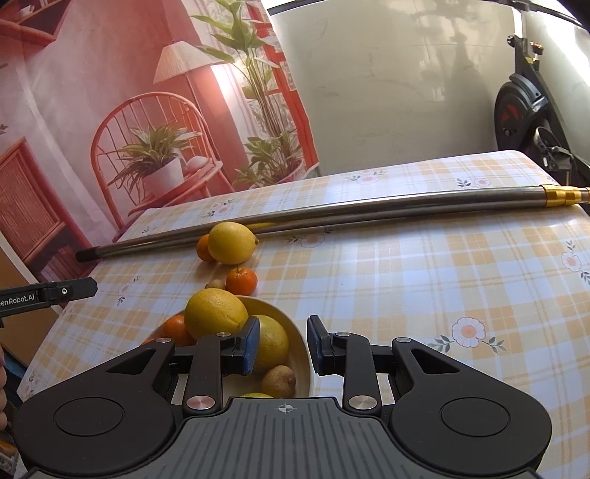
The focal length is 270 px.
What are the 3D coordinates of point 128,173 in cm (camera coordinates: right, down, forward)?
(-46.0, -25.4, 71.2)

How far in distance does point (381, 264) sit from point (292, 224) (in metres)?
0.134

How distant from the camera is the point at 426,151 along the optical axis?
121.7 cm

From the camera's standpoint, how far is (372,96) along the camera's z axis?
110.6 cm

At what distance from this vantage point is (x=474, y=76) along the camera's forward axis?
2.864 feet

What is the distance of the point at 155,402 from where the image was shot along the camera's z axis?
0.176 feet

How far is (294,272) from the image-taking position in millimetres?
313

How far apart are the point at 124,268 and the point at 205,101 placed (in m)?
0.649

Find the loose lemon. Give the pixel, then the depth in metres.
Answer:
[231, 243], 0.332 metres

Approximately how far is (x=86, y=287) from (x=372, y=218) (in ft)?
1.049

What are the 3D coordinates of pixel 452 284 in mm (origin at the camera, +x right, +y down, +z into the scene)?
(161, 25, 224)

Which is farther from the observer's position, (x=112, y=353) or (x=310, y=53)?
(x=310, y=53)

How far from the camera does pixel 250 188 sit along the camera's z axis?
1.057m

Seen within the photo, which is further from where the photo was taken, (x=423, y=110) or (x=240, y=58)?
(x=423, y=110)

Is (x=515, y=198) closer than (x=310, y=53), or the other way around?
(x=515, y=198)

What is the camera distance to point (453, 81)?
93.3 cm

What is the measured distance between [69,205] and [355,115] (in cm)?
125.4

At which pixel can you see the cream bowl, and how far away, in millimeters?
[301,354], 203 millimeters

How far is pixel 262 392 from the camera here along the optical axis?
18.9 cm
